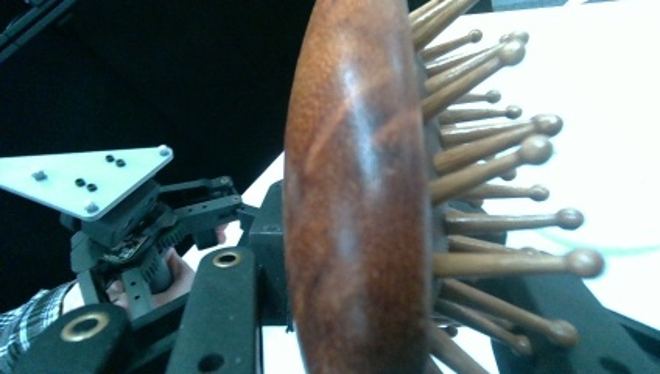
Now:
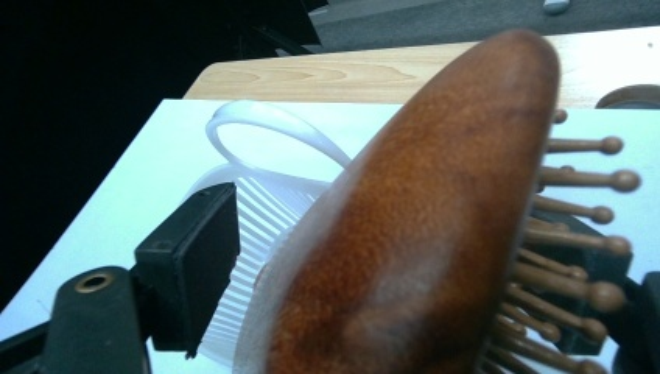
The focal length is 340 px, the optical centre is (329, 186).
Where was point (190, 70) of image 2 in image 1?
hidden
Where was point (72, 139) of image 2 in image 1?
[262, 88]
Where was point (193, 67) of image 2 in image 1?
hidden
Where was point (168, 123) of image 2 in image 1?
hidden
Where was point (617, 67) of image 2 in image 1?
out of view
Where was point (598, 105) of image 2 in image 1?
out of view
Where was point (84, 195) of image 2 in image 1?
[260, 137]
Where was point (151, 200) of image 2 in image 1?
hidden
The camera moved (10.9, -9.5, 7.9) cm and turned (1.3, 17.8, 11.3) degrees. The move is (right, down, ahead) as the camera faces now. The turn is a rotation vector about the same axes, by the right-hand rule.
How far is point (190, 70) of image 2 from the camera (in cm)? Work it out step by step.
Same point in image 1: hidden, so can't triangulate
Estimated depth ≈ 130.2 cm
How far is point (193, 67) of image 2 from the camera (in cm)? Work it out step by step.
Same point in image 1: hidden, so can't triangulate
Estimated depth ≈ 131.2 cm
